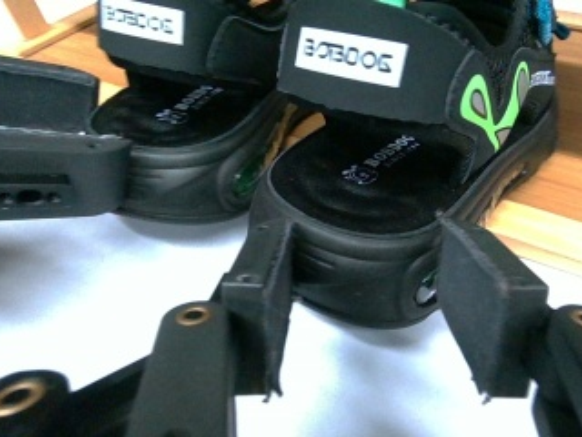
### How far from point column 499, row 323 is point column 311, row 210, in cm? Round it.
About 5 cm.

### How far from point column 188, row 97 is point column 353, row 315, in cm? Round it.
About 11 cm.

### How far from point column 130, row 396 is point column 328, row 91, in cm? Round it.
About 8 cm.

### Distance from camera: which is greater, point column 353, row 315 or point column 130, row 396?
Point column 353, row 315.

